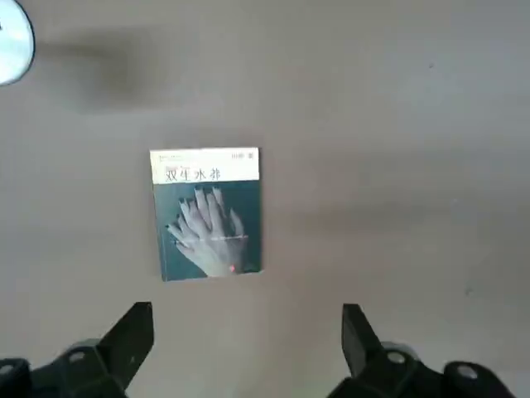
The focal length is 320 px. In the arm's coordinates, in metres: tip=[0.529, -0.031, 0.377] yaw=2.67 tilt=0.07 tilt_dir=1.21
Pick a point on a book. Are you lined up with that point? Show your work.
Book: pixel (207, 191)
Going straight down, the gripper lands at: (263, 188)
Offset right in the image ≈ -0.088 m
Offset up in the image ≈ -0.001 m
Image right, in the arm's axes = (cos(yaw), sin(yaw)) = (cos(2.67), sin(2.67)) = (-0.891, 0.454)
Image up, in the arm's axes = (-sin(yaw), cos(yaw)) = (-0.454, -0.891)
Move = offset right · image right + offset up · image up = -0.088 · (-0.891, 0.454) + (-0.001) · (-0.454, -0.891) = (0.079, -0.039) m
Target = tip + move = (0.529, -0.031) + (0.079, -0.039) = (0.608, -0.070) m
Length of the move = √(0.079² + (-0.039)²) = 0.088 m
Lined up (within 0.02 m)? 0.088 ≥ 0.02, so no
